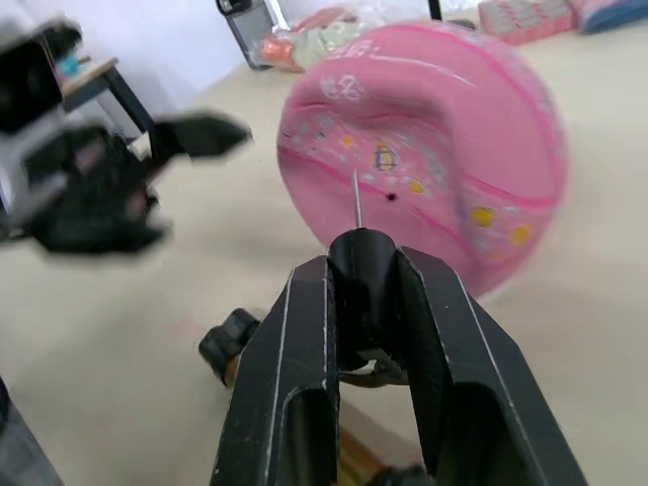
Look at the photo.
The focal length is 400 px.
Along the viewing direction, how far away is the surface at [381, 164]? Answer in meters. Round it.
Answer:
approx. 0.23 m
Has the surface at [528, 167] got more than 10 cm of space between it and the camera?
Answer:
yes
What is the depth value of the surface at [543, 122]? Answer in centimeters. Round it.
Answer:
approx. 18 cm
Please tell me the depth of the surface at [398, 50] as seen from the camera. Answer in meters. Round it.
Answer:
approx. 0.20 m
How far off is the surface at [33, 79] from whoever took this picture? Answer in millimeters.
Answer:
approx. 196 mm
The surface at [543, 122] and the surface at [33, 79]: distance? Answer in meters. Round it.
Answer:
approx. 0.25 m
